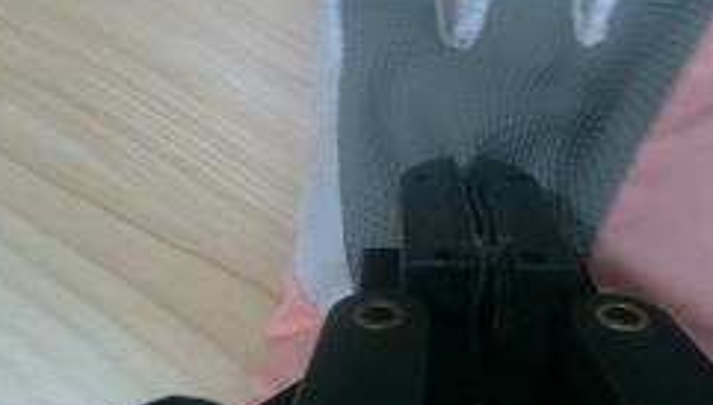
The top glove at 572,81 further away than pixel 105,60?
no

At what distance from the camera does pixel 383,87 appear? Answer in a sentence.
Its depth is about 0.122 m.

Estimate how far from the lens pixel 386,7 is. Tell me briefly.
About 0.132 m from the camera.

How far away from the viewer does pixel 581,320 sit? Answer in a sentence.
The camera is 0.069 m from pixel 581,320.

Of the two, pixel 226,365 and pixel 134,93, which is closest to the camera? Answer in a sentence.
Pixel 226,365 is the nearer one.

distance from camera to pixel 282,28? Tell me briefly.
Roughly 0.171 m.

